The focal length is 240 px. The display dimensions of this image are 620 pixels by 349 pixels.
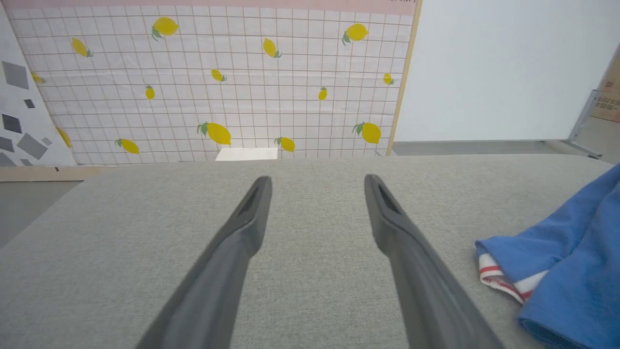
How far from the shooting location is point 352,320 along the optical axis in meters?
0.178

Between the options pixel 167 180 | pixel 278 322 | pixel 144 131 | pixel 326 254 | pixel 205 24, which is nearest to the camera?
pixel 278 322

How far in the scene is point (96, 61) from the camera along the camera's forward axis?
679 mm

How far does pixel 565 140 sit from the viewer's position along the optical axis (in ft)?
3.839

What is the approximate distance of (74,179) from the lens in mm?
866

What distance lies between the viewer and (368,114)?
2.742 feet

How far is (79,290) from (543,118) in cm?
162.7

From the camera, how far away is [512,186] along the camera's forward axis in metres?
0.335

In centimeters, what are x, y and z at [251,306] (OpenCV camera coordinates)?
(-4.4, 11.1, 18.6)

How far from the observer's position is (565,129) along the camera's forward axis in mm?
1132

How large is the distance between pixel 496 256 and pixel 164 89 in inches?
34.46

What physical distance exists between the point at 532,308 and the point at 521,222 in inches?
5.53

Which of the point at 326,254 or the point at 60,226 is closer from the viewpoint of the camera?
the point at 326,254

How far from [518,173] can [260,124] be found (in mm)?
694

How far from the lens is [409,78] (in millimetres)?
934

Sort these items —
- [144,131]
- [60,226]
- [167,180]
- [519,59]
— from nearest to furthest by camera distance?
[60,226] < [167,180] < [144,131] < [519,59]

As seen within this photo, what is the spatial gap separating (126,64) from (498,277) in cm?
94.7

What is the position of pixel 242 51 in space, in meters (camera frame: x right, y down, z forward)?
(-0.193, -0.339, 0.704)

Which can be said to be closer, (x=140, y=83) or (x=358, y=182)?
(x=358, y=182)

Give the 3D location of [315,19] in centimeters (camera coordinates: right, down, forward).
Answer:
(2.1, -41.9, 67.8)

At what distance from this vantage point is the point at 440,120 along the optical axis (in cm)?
104.2

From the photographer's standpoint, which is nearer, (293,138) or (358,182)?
(358,182)

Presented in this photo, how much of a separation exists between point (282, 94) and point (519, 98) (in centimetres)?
105.6
